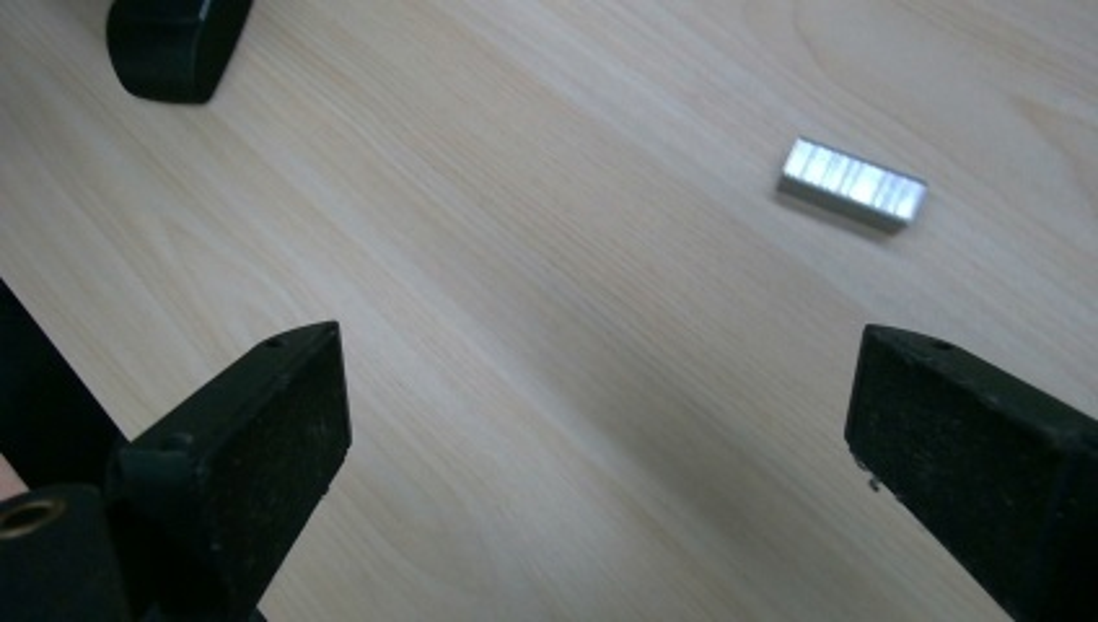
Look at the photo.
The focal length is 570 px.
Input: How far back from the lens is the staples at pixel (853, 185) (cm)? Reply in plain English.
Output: Measured from the camera, the staples at pixel (853, 185) is 14.7 cm away.
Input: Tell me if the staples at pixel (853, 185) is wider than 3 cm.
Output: nope
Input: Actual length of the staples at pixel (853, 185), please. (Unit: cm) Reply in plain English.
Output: The span of the staples at pixel (853, 185) along its longest direction is 3.4 cm.
